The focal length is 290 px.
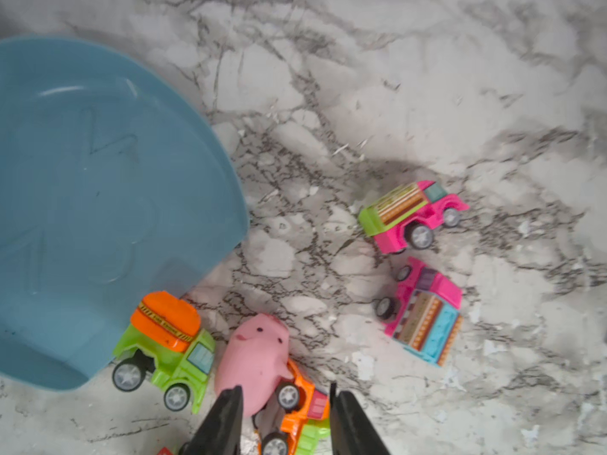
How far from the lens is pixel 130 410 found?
0.458 feet

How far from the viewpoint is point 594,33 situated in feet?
0.787

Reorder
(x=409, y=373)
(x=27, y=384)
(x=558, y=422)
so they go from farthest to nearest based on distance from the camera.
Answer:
(x=558, y=422)
(x=409, y=373)
(x=27, y=384)

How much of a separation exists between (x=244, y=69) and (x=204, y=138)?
0.050 m

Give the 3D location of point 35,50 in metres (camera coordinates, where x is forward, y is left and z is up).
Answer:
(0.127, 0.124, 0.077)

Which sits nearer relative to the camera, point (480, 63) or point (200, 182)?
point (200, 182)

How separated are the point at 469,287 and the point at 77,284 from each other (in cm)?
23.0

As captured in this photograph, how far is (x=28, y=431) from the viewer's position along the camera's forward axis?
0.421 feet

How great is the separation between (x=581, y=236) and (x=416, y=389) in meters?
0.160

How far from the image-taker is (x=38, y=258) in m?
0.134

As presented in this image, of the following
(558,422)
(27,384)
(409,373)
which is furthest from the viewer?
(558,422)

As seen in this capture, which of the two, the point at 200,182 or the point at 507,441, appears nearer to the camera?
the point at 200,182

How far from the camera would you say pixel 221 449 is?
7.0cm

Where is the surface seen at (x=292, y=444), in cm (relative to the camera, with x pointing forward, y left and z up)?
(13.4, 0.6, -9.7)

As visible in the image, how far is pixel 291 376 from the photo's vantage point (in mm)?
139

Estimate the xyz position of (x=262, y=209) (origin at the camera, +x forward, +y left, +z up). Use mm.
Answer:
(166, 25, 10)

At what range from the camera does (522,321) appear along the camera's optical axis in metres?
0.201

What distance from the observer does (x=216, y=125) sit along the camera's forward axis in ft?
0.542

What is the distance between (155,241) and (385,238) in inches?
4.93

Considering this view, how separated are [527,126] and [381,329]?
0.563 ft

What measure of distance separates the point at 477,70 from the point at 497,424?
0.728 feet

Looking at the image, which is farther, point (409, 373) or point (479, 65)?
point (479, 65)

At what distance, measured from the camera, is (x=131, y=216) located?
146 millimetres
